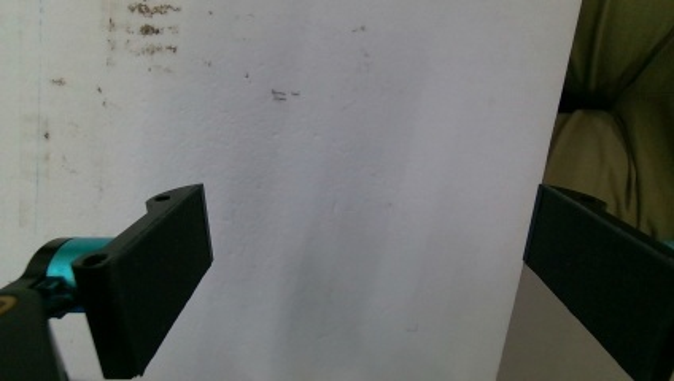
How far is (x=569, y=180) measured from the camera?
12.66 inches

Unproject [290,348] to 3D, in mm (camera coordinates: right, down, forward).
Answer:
(-30, 100, 217)

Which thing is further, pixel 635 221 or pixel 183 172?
pixel 635 221

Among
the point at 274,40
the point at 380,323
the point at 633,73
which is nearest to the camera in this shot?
the point at 274,40

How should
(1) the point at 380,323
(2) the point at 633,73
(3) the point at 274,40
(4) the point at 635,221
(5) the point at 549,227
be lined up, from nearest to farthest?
1. (5) the point at 549,227
2. (3) the point at 274,40
3. (1) the point at 380,323
4. (4) the point at 635,221
5. (2) the point at 633,73

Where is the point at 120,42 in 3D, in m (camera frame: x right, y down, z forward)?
(-0.123, -0.084, 0.193)

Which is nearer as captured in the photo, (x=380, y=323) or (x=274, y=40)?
(x=274, y=40)

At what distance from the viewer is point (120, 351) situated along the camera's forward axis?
6.5 cm

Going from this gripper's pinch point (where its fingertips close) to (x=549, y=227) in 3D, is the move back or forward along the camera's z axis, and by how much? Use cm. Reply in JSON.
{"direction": "back", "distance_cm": 2.2}

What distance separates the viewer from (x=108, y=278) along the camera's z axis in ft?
0.20

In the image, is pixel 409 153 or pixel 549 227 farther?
pixel 409 153

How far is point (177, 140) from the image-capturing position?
20.1 centimetres

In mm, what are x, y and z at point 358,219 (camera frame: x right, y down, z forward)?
(13, 18, 207)

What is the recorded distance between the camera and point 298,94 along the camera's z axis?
0.650ft

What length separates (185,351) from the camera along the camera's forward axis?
0.710ft

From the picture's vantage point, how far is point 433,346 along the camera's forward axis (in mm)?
217

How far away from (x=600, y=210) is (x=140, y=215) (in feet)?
0.72

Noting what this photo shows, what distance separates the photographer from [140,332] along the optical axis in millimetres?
69

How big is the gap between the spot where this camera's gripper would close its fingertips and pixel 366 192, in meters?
0.09

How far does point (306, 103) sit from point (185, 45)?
7.6 centimetres

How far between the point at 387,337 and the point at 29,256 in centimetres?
22.5

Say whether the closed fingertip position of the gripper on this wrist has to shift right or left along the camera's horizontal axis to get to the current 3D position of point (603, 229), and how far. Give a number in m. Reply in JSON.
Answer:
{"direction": "right", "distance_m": 0.048}

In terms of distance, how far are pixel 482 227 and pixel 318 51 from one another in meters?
0.14

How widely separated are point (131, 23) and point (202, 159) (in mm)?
85

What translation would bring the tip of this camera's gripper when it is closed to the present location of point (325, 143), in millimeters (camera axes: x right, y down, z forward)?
(-17, -35, 88)

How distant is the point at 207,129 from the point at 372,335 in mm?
161

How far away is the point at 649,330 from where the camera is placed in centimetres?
6.5
